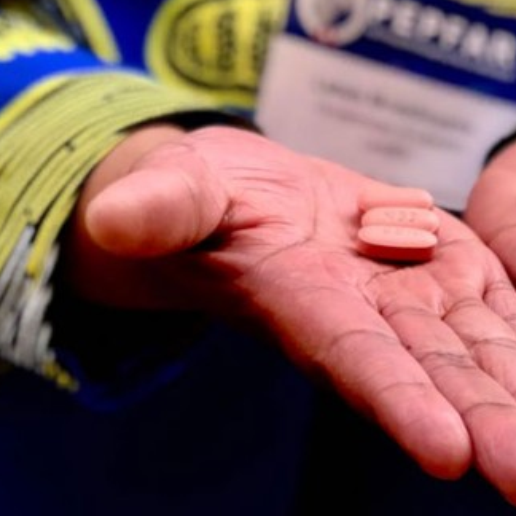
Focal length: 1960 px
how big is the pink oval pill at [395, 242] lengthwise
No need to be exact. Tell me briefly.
Approximately 2 cm.

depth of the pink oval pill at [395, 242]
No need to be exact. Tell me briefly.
Close to 45 cm.

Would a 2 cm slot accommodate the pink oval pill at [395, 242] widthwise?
yep

